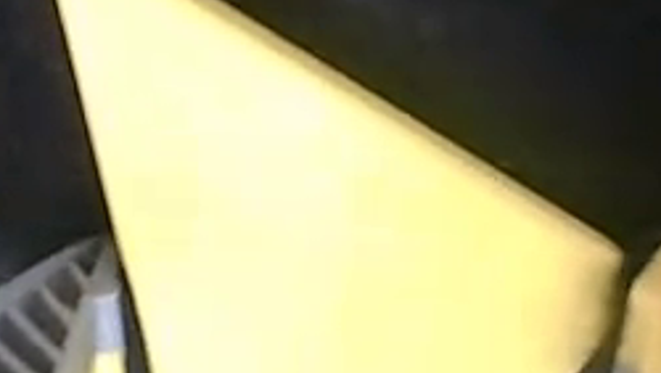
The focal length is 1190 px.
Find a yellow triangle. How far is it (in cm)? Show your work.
Pixel: (366, 310)
Edges: (141, 321), (567, 216)
Size in pixels = sqrt((567 - 141)**2 + (321 - 216)**2) = 439 px
Physical size ~ 4.4 cm
Distance from the camera = focal length * physical size / size in pixels = 1190 * 4.4 / 439 = 11.9 cm
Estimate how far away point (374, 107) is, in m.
0.11
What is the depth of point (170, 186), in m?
0.11
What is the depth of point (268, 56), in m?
0.11
